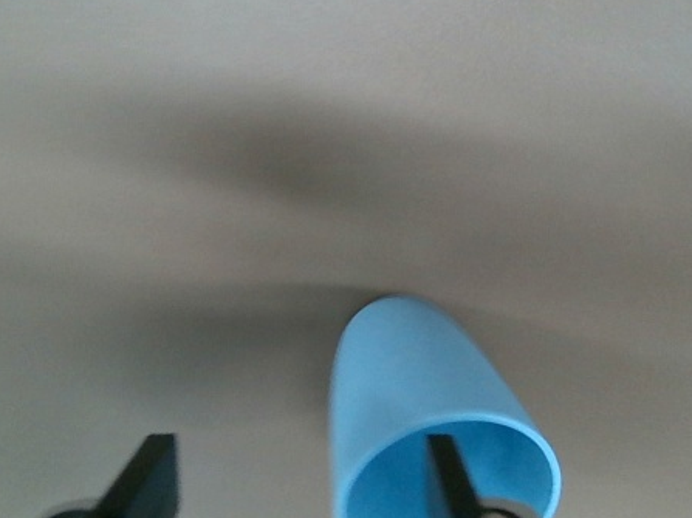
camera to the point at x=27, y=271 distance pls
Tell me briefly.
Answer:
The point at x=27, y=271 is at a depth of 27cm.
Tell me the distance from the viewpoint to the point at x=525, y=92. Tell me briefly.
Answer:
Looking through the camera, the point at x=525, y=92 is about 26cm away.
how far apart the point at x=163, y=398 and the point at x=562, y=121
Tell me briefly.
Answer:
The Euclidean distance from the point at x=163, y=398 to the point at x=562, y=121 measures 23cm.
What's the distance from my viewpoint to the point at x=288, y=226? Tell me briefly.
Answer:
The point at x=288, y=226 lies at roughly 27cm from the camera.
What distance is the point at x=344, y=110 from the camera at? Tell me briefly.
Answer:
In this image, the depth of the point at x=344, y=110 is roughly 26cm.
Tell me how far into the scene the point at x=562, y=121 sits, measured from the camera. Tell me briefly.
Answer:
The point at x=562, y=121 appears at a camera distance of 27cm.
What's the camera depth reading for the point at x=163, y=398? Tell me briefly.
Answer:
The camera is separated from the point at x=163, y=398 by 30cm.
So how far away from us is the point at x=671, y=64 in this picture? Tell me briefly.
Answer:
Along the camera's viewing axis, the point at x=671, y=64 is 27cm out.
